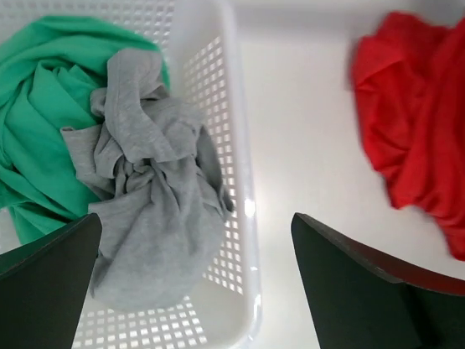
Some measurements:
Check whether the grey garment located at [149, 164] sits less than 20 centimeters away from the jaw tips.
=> yes
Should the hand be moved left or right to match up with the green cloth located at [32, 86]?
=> left
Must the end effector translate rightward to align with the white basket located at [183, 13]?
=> no
